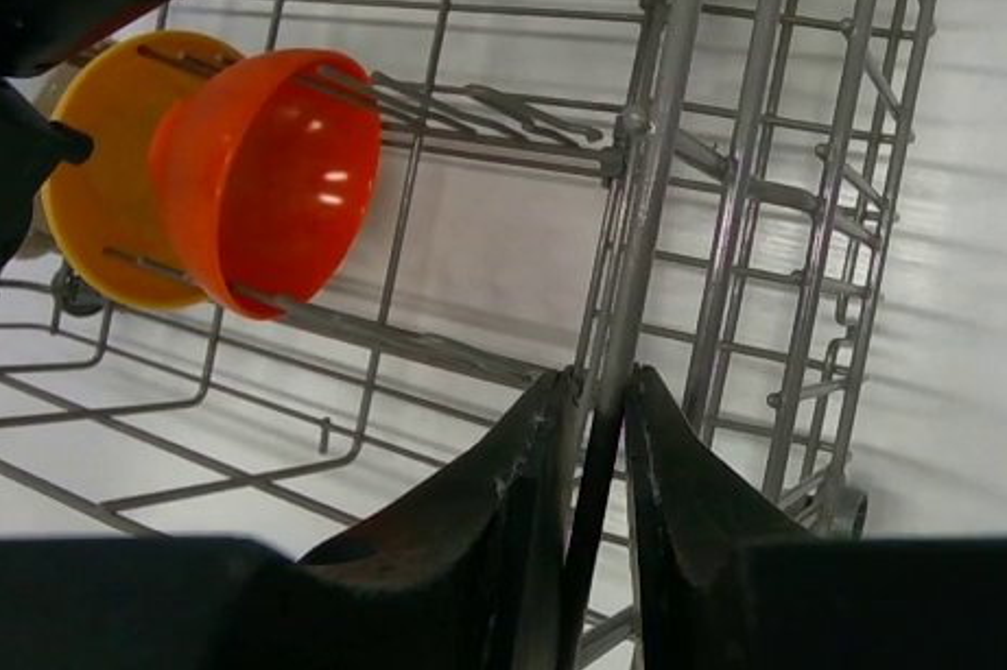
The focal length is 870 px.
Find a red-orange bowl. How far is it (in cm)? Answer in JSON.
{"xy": [269, 177], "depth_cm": 36.5}
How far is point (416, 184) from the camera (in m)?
0.433
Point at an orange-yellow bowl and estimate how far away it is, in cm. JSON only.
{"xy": [114, 171], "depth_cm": 35.5}
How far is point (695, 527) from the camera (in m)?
0.080
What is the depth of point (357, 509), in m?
0.444
